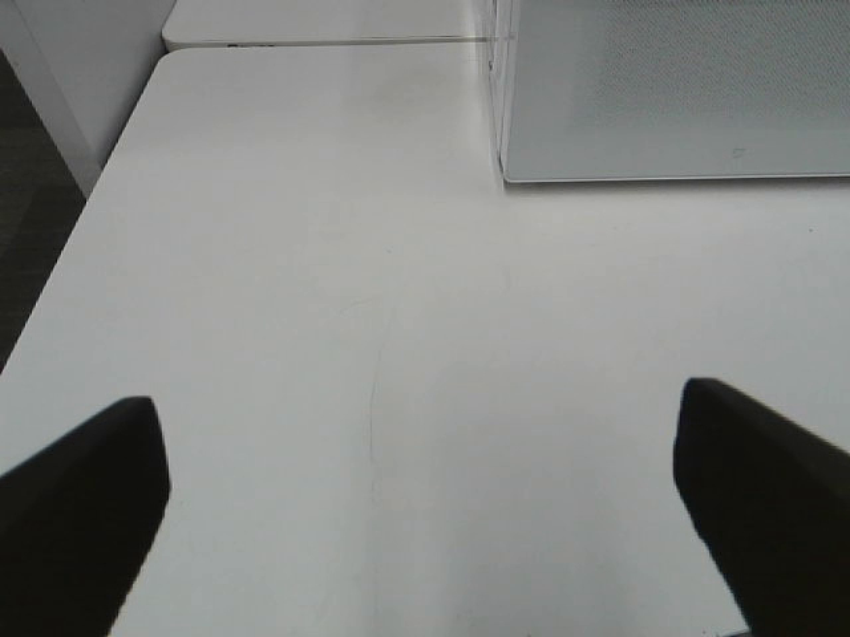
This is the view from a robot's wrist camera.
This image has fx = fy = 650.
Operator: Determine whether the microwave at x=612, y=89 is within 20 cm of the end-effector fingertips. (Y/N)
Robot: N.
